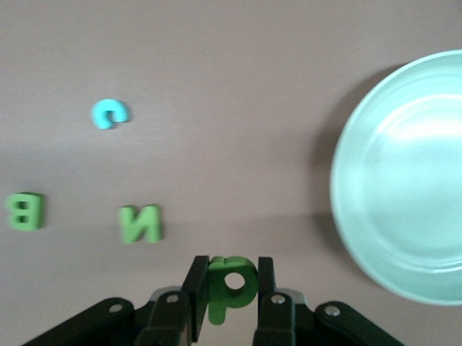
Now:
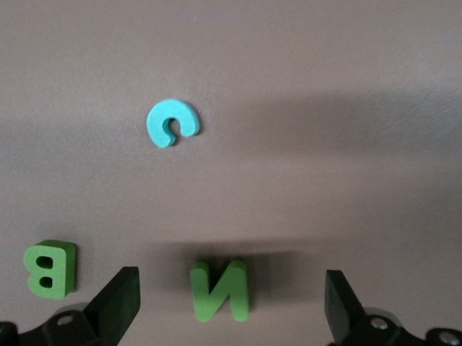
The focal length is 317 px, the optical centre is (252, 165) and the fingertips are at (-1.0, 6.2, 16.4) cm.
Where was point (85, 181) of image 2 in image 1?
[50, 152]
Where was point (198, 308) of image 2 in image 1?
[124, 234]
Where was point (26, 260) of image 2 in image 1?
[7, 204]
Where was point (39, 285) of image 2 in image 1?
[17, 221]
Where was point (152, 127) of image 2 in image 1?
[95, 116]
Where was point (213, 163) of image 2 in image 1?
[136, 139]
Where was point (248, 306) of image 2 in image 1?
[159, 233]
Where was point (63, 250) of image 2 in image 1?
[35, 196]
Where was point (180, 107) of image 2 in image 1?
[115, 103]
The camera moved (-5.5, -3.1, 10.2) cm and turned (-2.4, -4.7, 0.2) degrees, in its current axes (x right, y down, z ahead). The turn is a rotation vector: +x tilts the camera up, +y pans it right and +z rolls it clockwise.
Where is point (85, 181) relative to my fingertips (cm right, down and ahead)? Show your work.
Match in image 1: (50, 152)
Lens distortion: small
Corrected for the turn = (50, 152) rotated by (2.4, 4.7, -0.2) degrees = (84, 140)
Parallax in y = 140 − 181 = -41 px
Pixels from centre = 140 − 165 = -25 px
Depth = (focal length × move down − pixels from centre × move ahead) / parallax = (317 × (-3.1) − (-25) × 10.2) / (-41) = (-982.7 − (-255)) / (-41) = -727.7 / (-41) = 17.7 cm
Right of the camera = (x − centre x) × depth / focal length = (85 − 252) × 17.7 / 317 = -9.3 cm
Down from the camera = (y − centre y) × depth / focal length = (181 − 165) × 17.7 / 317 = 0.9 cm
Offset = (right, down, depth) − fingertips = (-9.3, 0.9, 17.7) − (-1.0, 6.2, 16.4) = (-8.3, -5.3, 1.3) cm
Between the fingers? no
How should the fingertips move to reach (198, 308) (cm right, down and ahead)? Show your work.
Match in image 1: (124, 234)
Lens distortion: small
Corrected for the turn = (124, 234) rotated by (2.4, 4.7, -0.2) degrees = (154, 219)
Parallax in y = 219 − 308 = -89 px
Pixels from centre = 219 − 165 = 54 px
Depth = (focal length × move down − pixels from centre × move ahead) / parallax = (317 × (-3.1) − 54 × 10.2) / (-89) = (-982.7 − 550.8) / (-89) = -1533.5 / (-89) = 17.2 cm
Right of the camera = (x − centre x) × depth / focal length = (198 − 252) × 17.2 / 317 = -2.9 cm
Down from the camera = (y − centre y) × depth / focal length = (308 − 165) × 17.2 / 317 = 7.8 cm
Offset = (right, down, depth) − fingertips = (-2.9, 7.8, 17.2) − (-1.0, 6.2, 16.4) = (-1.9, 1.6, 0.8) cm
Between the fingers? maybe
